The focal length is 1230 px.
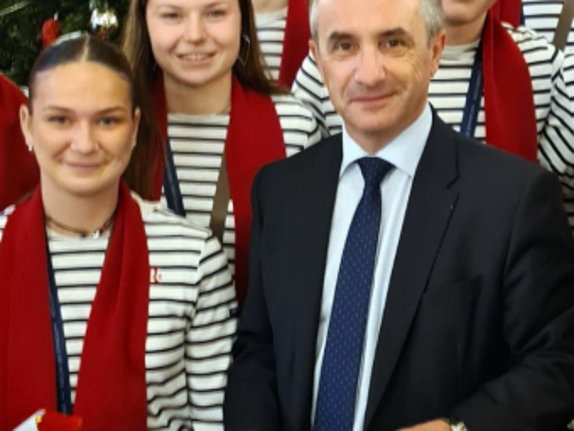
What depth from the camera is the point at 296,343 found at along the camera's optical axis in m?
1.87

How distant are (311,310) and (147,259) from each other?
295 millimetres

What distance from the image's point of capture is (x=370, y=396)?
5.96ft

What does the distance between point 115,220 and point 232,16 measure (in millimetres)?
512

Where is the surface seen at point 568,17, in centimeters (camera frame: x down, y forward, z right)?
(-46, 284, 65)

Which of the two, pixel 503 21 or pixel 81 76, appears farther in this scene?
pixel 503 21

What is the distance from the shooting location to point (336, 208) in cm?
195

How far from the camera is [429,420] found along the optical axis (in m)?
1.82

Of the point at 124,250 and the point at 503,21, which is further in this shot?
the point at 503,21

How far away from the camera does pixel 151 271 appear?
1.99 m

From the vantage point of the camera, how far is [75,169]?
1.98m

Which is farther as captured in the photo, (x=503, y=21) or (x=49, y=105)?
(x=503, y=21)

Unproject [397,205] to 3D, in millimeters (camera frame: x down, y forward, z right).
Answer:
(-16, 1907, 171)

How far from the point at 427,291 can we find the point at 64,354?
0.60 meters

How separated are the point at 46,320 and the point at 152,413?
226mm

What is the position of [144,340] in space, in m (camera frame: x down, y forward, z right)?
(0.20, 1.96, -0.23)

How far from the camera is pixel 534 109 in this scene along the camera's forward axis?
2.40m

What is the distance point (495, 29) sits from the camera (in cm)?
243

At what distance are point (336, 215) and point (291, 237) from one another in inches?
3.1

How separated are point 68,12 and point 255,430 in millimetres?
2177

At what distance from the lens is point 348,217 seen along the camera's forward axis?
1.93 meters
